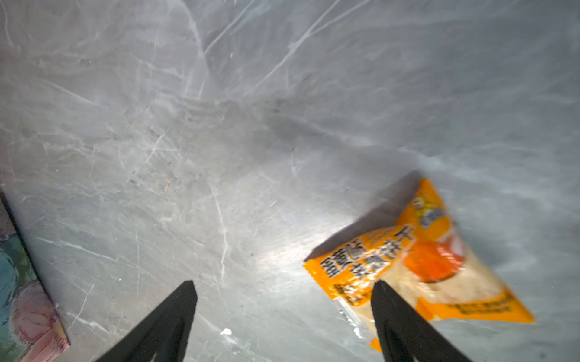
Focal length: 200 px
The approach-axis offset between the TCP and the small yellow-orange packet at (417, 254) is 2.3 cm.
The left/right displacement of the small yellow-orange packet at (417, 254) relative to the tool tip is 7.6 cm right.
